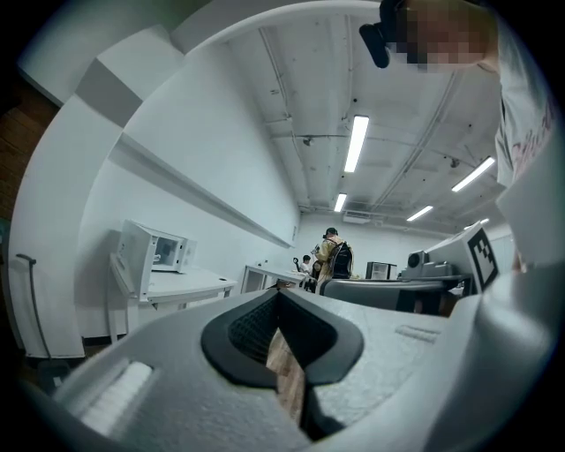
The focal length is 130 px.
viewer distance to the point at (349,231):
4.9 meters
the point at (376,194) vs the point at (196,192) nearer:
the point at (196,192)
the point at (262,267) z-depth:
2.6 meters
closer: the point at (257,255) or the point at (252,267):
the point at (252,267)
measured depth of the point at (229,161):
1.4 meters
